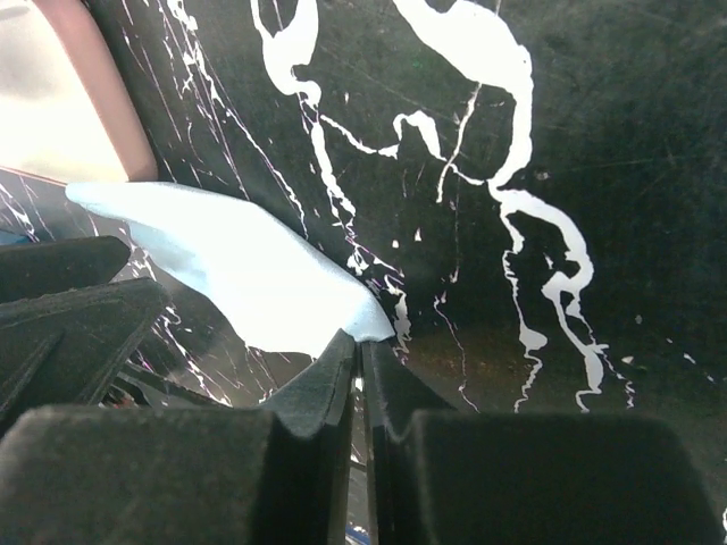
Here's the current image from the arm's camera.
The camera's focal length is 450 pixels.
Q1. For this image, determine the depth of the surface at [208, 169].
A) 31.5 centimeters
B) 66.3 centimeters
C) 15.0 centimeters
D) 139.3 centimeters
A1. C)

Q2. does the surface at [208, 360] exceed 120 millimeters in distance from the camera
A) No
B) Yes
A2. B)

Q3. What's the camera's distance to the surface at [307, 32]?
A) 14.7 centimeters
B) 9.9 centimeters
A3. B)

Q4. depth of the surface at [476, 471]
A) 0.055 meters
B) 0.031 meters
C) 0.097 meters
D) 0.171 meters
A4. B)

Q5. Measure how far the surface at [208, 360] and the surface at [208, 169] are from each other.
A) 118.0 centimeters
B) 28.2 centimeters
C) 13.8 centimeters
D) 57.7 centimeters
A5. C)

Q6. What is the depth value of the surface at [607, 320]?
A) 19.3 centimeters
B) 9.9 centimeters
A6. B)

